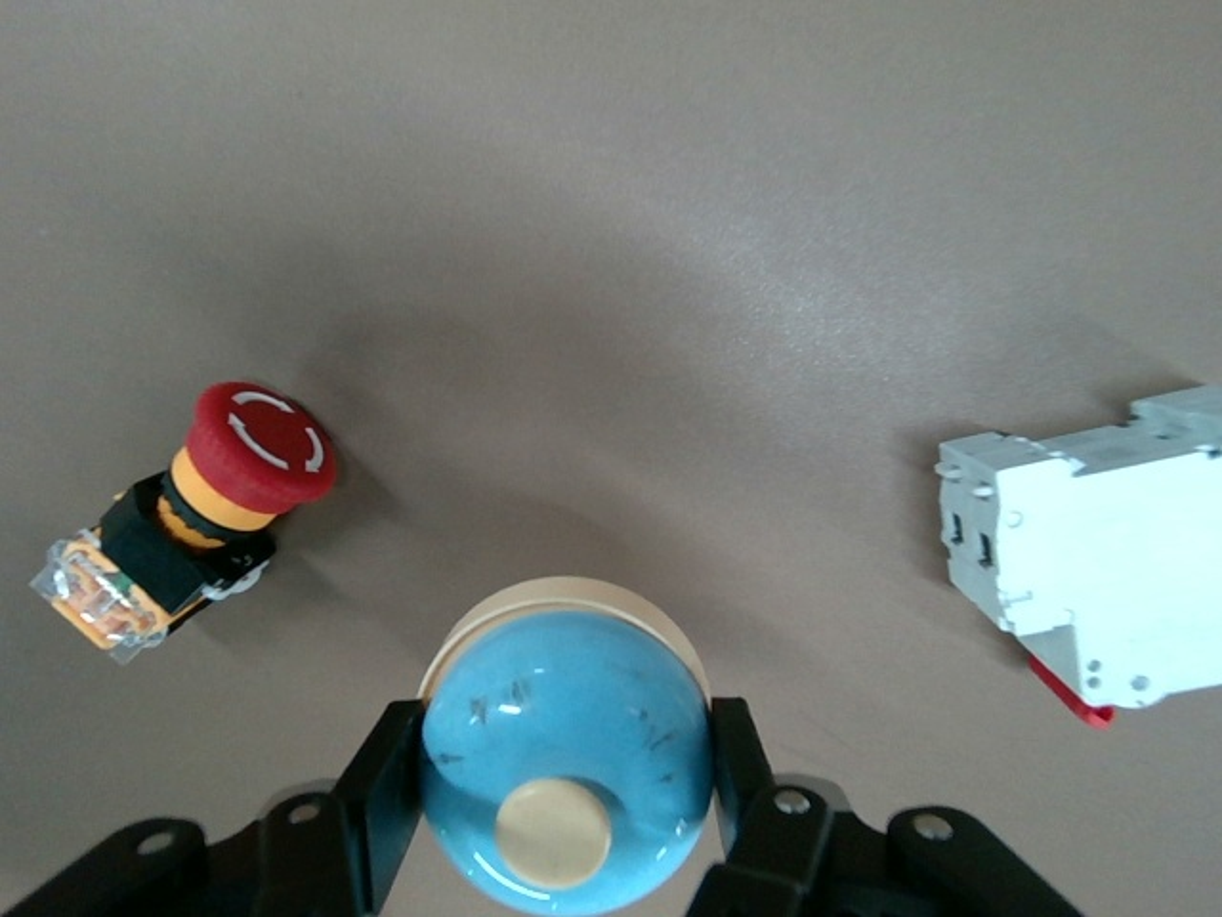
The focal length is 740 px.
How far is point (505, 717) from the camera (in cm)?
12.8
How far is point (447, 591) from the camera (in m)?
0.215
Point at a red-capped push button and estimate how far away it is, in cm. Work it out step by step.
Position in the image: (256, 447)
Edges: (195, 417), (331, 485)
Apparent span = √((331 - 195)² + (485 - 417)²) = 152 px
True span ≈ 3.6 cm
Distance from the camera = focal length × true span / apparent span = 740 × 3.6 / 152 = 17.5 cm
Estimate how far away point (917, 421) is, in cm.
19.9
